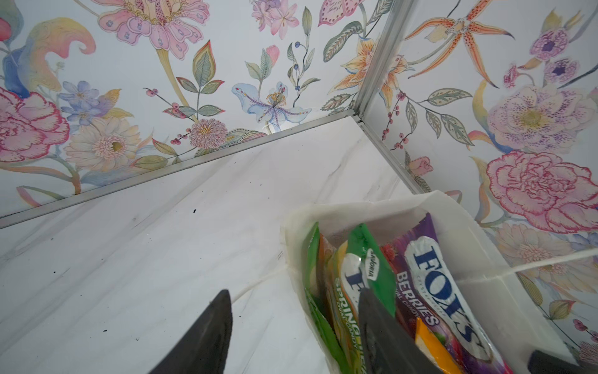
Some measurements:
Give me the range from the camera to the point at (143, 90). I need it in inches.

14.9 in

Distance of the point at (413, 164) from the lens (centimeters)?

59.2 cm

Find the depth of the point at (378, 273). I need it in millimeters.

154 mm

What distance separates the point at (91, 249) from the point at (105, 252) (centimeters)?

2.6 cm

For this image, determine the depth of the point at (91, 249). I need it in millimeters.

389 mm

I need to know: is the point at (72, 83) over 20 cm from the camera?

yes

